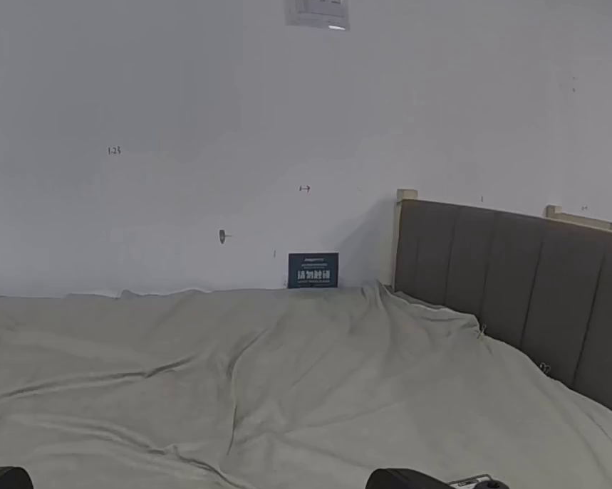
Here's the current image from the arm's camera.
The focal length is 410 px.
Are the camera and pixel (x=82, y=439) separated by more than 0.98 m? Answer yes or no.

no

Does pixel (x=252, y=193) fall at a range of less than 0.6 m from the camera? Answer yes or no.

no

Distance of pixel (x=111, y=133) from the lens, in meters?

The camera is 1.13 m from pixel (x=111, y=133).

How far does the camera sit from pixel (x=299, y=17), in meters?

1.25 m or so.

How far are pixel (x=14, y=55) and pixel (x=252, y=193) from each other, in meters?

I'd say 0.92 m.

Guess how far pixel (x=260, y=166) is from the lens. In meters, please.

Its depth is about 1.29 m.

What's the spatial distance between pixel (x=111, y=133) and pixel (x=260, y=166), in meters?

My estimate is 0.48 m.

